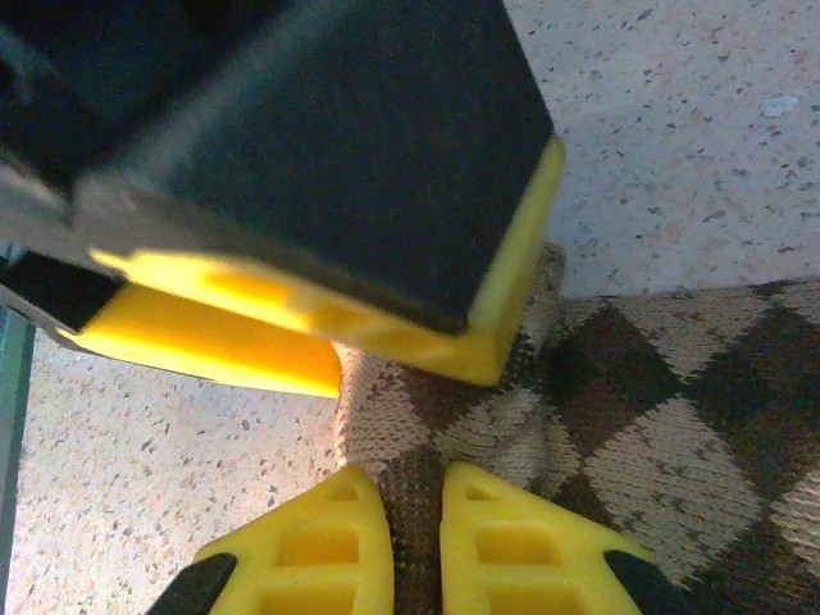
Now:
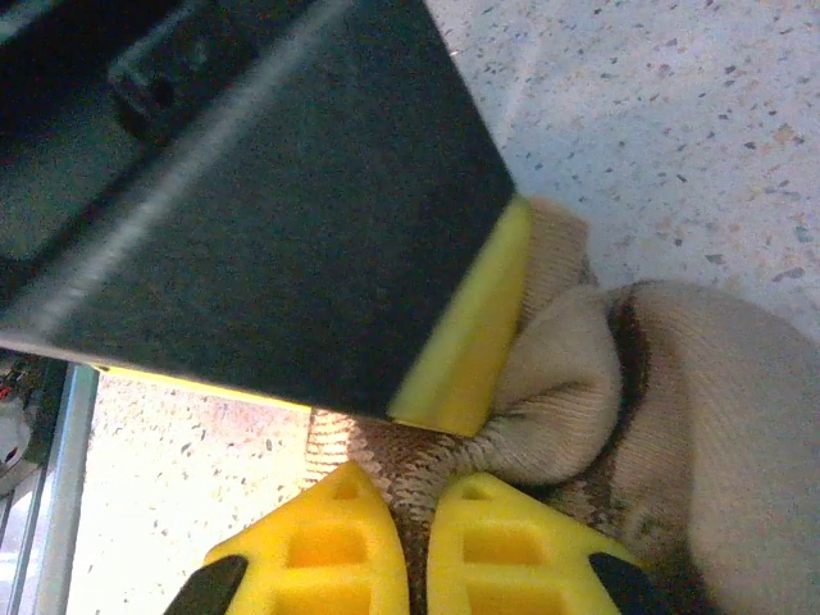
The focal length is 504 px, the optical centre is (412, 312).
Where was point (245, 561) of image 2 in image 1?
on the gripper
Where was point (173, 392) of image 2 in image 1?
[127, 394]
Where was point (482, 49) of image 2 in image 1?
hidden
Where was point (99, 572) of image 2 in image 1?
[43, 590]
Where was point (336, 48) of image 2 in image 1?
out of view
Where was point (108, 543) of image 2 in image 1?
[54, 558]
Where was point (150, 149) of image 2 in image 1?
moved
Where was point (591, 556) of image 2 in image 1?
on the gripper
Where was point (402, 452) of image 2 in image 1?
moved
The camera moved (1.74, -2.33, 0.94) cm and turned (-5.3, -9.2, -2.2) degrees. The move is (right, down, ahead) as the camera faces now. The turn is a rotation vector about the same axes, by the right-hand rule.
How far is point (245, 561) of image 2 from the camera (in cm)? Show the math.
Match in image 1: it moves with the camera, so can't triangulate
Depth ≈ 6.2 cm
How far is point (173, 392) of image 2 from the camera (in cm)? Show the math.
Match in image 1: (127, 394)
Lens distortion: small
Corrected for the turn = (127, 394) rotated by (5.3, 9.2, 2.2) degrees = (226, 334)
Parallax in y = 334 - 392 = -58 px
Pixels from centre = 334 - 312 = 22 px
Depth = (focal length · move down - pixels from centre · move ahead) / parallax = (504 · (-2.33) - 22 · 0.94) / (-58) = (-1174.32 - 20.68) / (-58) = -1195 / (-58) = 20.6 cm
